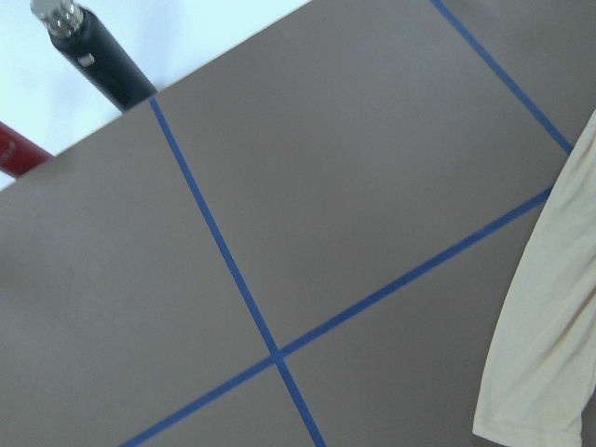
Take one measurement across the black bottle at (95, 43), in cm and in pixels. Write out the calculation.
Actual size ~ 6.8 cm
Edge pixels: (74, 66), (108, 31)
Apparent size = sqrt((108 - 74)**2 + (66 - 31)**2) = 49 px
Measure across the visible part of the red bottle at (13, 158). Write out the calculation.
Actual size ~ 5.9 cm
Edge pixels: (4, 172), (26, 139)
Apparent size = sqrt((26 - 4)**2 + (172 - 139)**2) = 40 px
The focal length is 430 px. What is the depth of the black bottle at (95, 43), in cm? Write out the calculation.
Depth = focal length * actual size / apparent size = 430 * 6.8 / 49 = 59.7 cm
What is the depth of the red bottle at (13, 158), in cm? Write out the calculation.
Depth = focal length * actual size / apparent size = 430 * 5.9 / 40 = 63.4 cm
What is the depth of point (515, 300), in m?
0.450
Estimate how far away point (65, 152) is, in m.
0.626
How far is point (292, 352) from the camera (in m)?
0.482
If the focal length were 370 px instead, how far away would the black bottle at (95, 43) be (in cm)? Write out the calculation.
Depth = focal length * actual size / apparent size = 370 * 6.8 / 49 = 51.3 cm
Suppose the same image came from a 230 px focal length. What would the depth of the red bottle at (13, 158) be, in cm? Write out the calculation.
Depth = focal length * actual size / apparent size = 230 * 5.9 / 40 = 33.9 cm
